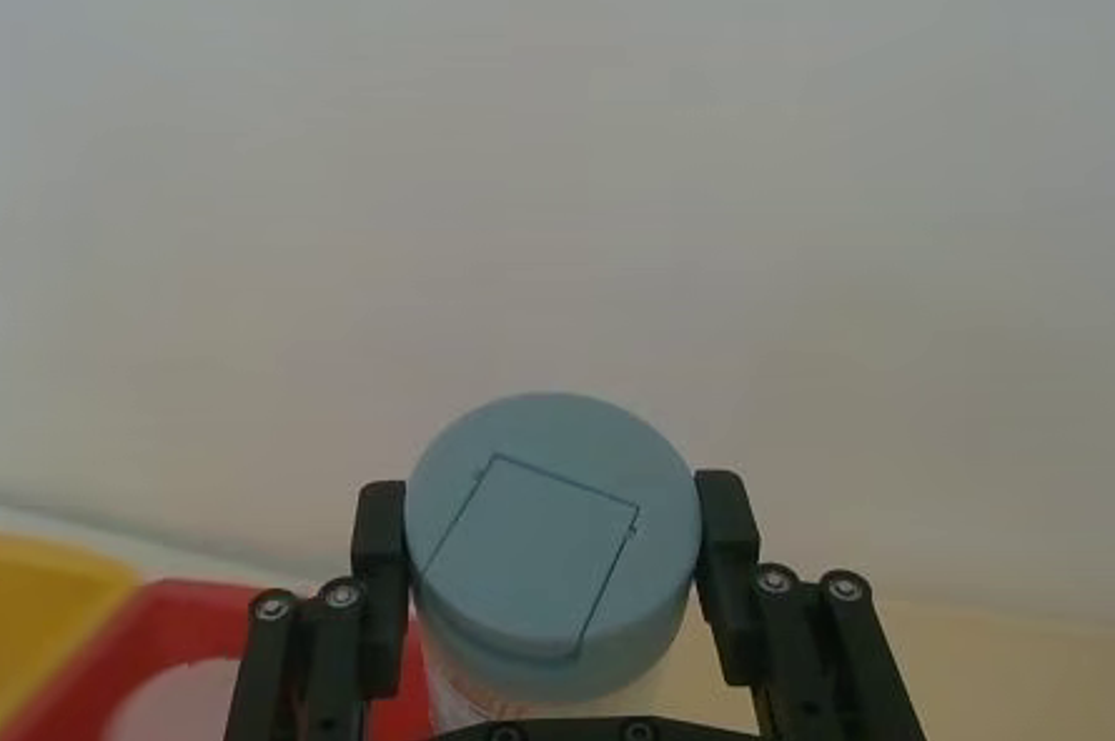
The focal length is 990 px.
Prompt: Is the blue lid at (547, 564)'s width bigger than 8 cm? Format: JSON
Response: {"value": false}

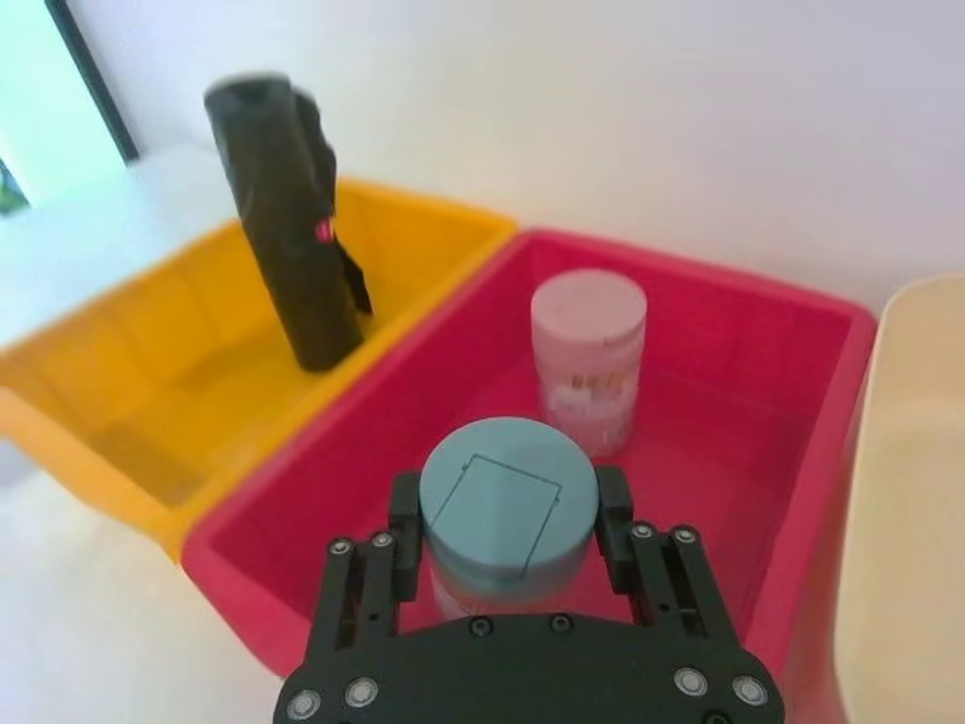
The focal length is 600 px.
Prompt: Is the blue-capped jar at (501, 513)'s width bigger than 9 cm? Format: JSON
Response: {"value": false}

